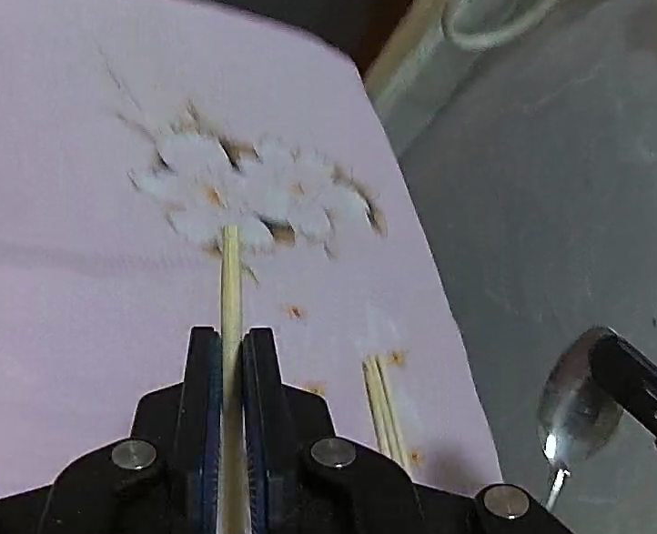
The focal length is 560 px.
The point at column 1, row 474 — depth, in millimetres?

Along the camera's viewing axis, the point at column 1, row 474 is 190 millimetres out.

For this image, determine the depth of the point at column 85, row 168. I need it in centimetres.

From where the picture was taken, the point at column 85, row 168 is about 30.6 centimetres away.

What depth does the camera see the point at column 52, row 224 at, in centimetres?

The point at column 52, row 224 has a depth from the camera of 27.3 centimetres.

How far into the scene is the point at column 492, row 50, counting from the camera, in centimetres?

The z-distance from the camera to the point at column 492, row 50 is 96.9 centimetres.

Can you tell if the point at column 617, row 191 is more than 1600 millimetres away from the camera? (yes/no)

no

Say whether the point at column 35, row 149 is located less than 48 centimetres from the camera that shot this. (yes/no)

yes

